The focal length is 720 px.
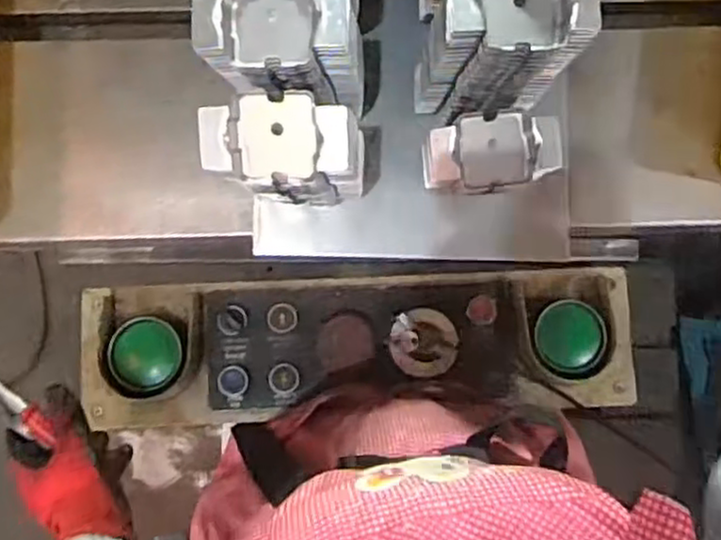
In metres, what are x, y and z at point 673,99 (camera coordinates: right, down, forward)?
(0.266, -0.145, 0.615)

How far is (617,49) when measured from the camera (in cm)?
62.4

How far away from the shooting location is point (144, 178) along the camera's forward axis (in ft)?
2.031

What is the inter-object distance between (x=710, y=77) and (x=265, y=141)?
0.392m

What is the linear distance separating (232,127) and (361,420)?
0.821 feet

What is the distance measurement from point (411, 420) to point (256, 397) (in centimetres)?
24.5

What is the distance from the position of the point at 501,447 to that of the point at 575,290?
0.279m

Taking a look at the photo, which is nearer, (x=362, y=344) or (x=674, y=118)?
(x=674, y=118)

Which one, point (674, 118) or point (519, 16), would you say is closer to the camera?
point (519, 16)

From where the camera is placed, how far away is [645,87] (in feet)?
2.027

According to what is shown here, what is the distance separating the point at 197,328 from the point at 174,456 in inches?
33.10

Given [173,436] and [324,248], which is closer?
[324,248]

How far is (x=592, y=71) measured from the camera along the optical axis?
2.108 ft

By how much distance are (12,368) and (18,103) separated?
1.158m

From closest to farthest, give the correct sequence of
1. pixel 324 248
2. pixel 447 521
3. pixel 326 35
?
1. pixel 447 521
2. pixel 326 35
3. pixel 324 248

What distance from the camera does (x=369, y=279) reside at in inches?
28.95

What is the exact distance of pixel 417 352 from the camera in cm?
71.2

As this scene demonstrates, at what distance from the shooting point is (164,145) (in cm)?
61.9

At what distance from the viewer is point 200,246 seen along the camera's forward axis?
0.942m

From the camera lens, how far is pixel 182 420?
0.734 meters

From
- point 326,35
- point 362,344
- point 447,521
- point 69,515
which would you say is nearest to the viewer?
point 447,521

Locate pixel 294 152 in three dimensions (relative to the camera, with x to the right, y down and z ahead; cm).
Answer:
(-4.1, -7.2, 44.5)

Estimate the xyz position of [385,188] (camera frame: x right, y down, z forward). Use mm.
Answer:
(21, -68, 607)
